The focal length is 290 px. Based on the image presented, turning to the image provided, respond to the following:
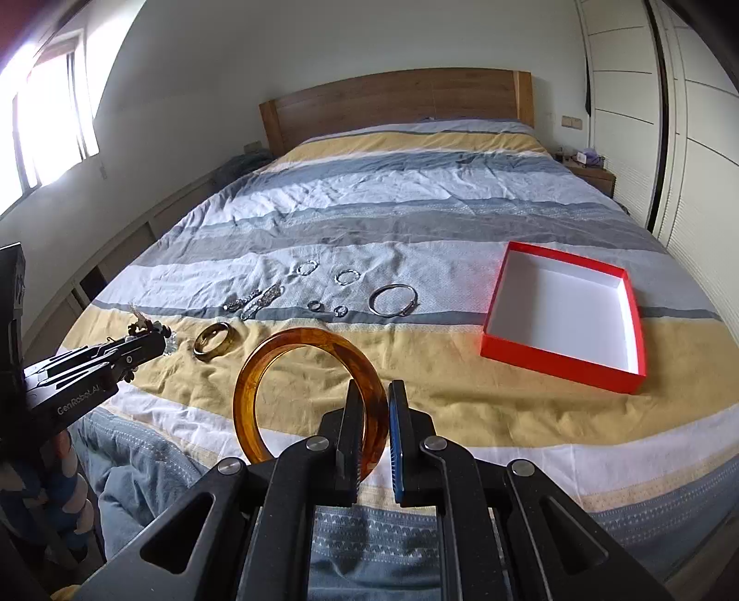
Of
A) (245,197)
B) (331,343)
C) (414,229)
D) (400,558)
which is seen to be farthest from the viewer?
(245,197)

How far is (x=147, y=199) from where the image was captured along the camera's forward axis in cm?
122.8

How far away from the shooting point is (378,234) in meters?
0.561

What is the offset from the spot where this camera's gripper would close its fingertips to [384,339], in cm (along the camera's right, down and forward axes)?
(0.9, -0.6, 22.4)

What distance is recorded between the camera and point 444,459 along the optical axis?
0.070 meters

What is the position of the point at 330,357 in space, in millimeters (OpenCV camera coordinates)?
(-57, 52, 346)

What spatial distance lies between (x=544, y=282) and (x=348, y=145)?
136.7cm

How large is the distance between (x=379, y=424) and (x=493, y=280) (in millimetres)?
354

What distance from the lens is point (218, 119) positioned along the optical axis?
5.354 feet

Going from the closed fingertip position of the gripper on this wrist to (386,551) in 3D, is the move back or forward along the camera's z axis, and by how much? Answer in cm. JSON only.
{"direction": "forward", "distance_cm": 4.3}

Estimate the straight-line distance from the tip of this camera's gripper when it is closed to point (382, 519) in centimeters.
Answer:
14.3

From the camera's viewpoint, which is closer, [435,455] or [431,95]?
[435,455]

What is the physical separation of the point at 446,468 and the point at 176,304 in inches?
24.51

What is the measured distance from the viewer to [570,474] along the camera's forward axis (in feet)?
0.601

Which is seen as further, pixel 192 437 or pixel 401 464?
pixel 192 437

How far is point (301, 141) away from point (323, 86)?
45.0cm

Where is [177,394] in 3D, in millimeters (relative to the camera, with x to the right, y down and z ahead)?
(-285, 114, 323)

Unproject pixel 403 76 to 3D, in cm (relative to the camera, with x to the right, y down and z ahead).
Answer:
(17.4, -151.6, 133.6)

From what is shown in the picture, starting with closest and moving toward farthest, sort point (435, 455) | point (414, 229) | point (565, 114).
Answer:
point (435, 455) < point (414, 229) < point (565, 114)

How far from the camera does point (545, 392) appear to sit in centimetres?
25.4

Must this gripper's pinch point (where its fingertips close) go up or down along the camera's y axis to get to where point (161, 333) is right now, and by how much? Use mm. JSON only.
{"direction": "up", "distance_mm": 22}

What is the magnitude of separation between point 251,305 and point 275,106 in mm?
1929

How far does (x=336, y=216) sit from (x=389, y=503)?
0.645 m

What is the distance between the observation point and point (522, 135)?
1164mm

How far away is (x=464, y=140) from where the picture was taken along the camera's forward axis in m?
1.223

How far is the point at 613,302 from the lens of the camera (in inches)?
12.59

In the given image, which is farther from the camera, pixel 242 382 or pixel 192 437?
pixel 192 437
